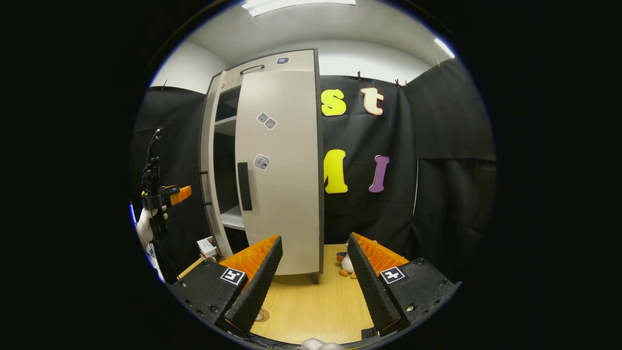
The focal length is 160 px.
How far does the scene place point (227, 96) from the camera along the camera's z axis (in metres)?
0.526

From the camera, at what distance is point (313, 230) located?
46.3 centimetres

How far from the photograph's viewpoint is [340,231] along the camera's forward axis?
102.7 cm

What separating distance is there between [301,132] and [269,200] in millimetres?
232

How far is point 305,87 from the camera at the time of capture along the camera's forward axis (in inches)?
15.22

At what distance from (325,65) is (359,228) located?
4.684 ft

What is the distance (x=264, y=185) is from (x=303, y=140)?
181mm

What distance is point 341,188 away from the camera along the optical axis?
95.5 centimetres

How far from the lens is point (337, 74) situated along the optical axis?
2.795 ft

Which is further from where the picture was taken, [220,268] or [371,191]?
[371,191]

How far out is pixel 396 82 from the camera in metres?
0.857

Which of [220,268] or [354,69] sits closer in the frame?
[220,268]

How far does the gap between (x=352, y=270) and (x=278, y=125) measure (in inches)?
29.36

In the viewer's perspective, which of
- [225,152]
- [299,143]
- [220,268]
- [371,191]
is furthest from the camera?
[371,191]

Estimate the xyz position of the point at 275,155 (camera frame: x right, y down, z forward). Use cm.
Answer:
(-9.8, -6.9, 40.3)

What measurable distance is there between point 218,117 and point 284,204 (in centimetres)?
58.0

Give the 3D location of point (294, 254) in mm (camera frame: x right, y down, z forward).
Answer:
(-58, 308, 476)

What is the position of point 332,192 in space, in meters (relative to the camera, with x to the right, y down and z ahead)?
(0.136, 0.104, 0.956)

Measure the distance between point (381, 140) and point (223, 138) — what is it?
95.7cm

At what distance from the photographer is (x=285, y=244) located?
18.19 inches

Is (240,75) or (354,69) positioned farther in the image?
(354,69)

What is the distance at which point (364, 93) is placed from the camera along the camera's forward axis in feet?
2.839

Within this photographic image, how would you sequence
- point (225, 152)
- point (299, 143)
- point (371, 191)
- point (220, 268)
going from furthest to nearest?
point (371, 191)
point (225, 152)
point (299, 143)
point (220, 268)
